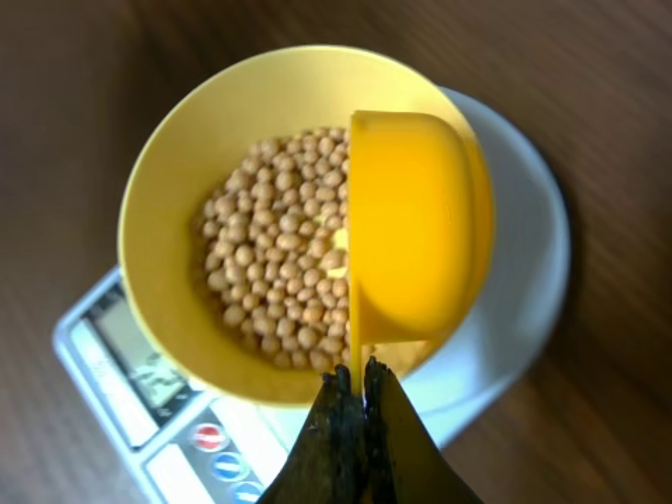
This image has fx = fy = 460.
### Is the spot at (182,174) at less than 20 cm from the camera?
yes

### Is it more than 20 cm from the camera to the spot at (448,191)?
no

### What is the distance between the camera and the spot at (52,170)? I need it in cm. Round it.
26

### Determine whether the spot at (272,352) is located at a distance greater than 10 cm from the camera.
yes

